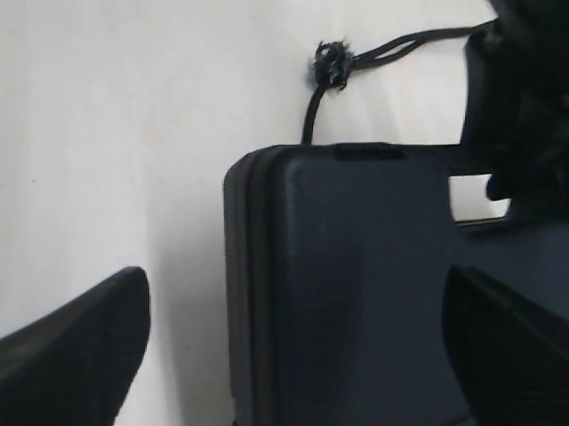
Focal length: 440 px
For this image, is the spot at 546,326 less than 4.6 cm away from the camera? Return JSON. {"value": false}
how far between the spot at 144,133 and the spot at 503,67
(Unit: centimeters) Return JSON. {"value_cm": 20.5}
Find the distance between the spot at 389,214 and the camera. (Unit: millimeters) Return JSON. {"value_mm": 148}
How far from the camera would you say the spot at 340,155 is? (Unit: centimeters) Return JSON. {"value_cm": 14.2}
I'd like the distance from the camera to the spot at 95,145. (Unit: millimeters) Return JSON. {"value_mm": 265}
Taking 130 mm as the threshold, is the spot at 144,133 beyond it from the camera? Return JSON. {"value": true}
